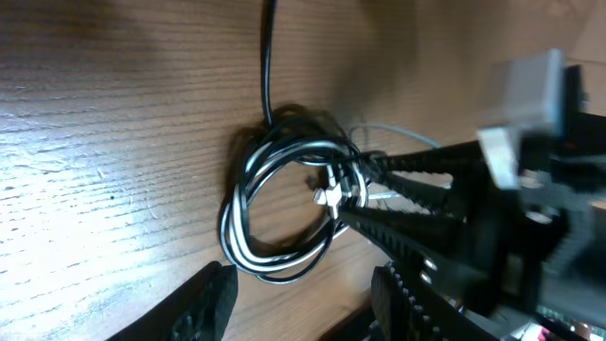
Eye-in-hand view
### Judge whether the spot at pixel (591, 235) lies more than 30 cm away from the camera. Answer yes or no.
No

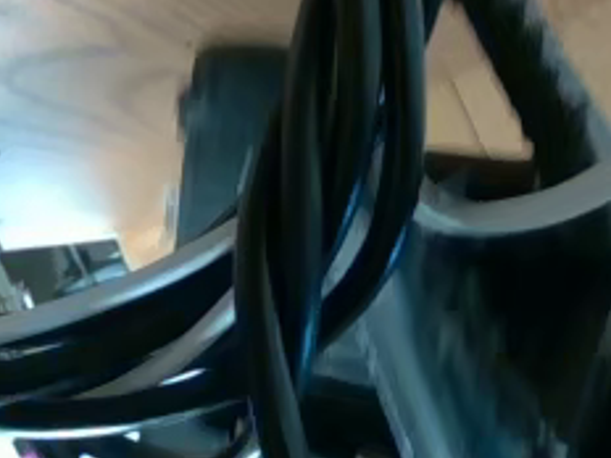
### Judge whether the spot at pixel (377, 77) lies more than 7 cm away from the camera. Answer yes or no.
Yes

